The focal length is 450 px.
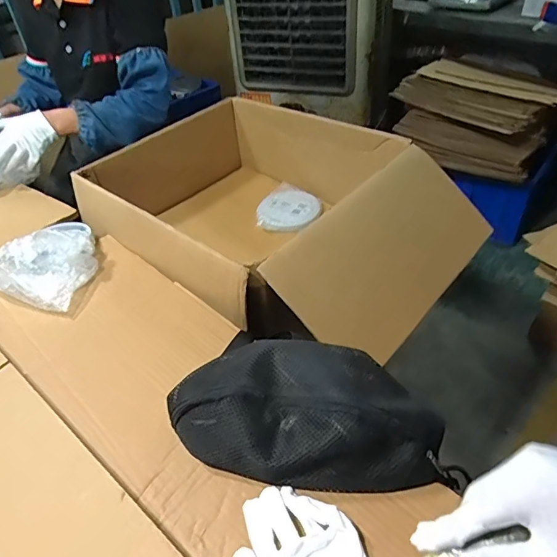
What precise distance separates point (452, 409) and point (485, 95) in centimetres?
97.0

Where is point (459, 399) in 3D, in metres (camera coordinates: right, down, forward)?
(0.462, 0.308, 1.150)

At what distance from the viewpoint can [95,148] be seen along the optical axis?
951mm

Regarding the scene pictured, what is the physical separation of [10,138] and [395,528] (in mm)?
914

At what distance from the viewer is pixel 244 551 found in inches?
15.62

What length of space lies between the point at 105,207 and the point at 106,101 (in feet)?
1.082

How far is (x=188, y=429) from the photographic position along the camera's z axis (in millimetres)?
462

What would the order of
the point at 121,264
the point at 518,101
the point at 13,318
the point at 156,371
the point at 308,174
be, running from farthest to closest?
the point at 518,101 → the point at 308,174 → the point at 121,264 → the point at 13,318 → the point at 156,371

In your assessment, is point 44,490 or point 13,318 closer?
point 44,490

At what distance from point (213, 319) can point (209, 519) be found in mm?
258

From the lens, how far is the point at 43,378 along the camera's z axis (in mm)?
562

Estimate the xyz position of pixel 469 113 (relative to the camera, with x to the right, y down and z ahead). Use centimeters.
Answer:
(59.6, -51.5, 140.9)

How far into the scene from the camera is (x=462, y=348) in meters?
1.222

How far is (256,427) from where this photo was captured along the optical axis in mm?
435

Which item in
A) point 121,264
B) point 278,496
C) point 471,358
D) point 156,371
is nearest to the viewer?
point 278,496

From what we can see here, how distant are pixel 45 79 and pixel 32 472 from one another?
0.977 metres

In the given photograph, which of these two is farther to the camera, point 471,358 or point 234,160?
point 471,358

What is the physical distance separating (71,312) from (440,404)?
89.4 cm

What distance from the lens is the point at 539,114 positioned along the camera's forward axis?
1322 millimetres

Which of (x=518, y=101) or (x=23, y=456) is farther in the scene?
(x=518, y=101)

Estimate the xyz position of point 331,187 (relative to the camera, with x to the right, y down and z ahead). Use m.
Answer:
(0.117, -0.201, 0.993)

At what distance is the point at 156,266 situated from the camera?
0.705 m

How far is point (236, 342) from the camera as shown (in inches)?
23.18
